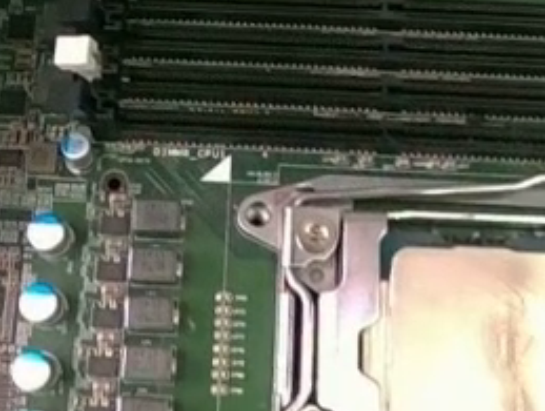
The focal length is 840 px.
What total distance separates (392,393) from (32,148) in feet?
0.305

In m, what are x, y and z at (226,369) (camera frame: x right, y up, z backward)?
(-0.010, -0.034, -0.175)

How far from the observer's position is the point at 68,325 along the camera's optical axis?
17.5cm

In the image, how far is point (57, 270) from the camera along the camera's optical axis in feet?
0.584

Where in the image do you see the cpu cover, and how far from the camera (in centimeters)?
[314,325], 17.4 centimeters

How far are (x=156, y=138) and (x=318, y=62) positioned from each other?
0.041 meters

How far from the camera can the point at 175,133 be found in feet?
0.601

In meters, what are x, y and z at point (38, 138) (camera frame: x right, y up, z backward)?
(-0.053, 0.015, -0.185)

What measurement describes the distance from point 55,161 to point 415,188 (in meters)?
0.079

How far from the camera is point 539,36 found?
0.650ft

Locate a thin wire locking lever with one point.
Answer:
(489, 190)

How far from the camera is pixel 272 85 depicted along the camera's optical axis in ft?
0.617

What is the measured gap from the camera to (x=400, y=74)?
19.2cm

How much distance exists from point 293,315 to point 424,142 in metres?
0.048

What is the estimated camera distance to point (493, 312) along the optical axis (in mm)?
173

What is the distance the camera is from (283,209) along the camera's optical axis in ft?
0.591
